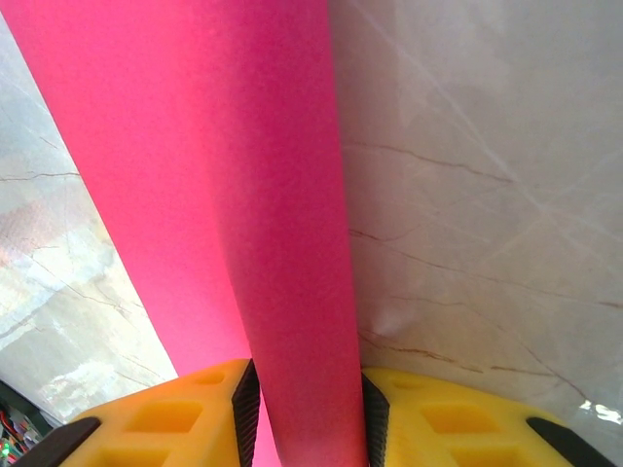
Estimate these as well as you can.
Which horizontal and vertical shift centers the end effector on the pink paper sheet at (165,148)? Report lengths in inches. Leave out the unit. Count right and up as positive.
(-1.3, +2.1)
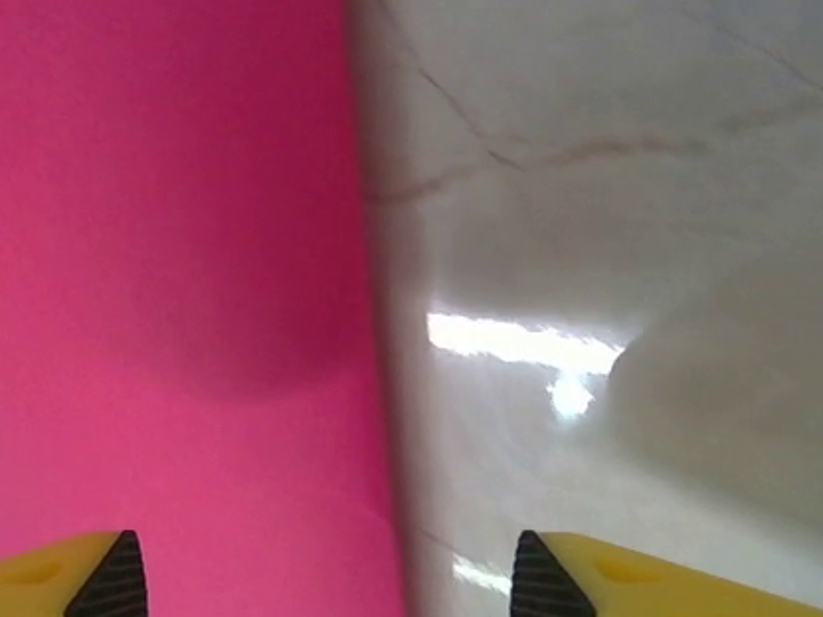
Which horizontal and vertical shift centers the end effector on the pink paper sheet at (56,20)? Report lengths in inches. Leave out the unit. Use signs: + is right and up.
(-1.7, +2.2)
